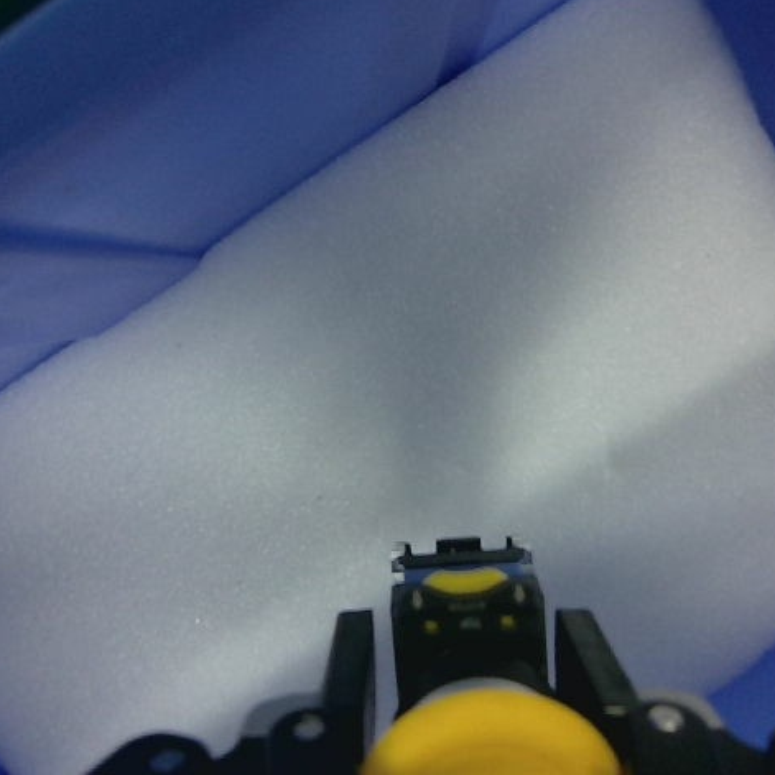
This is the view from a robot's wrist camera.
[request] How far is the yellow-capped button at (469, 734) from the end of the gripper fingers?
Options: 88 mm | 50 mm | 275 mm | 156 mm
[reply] 50 mm
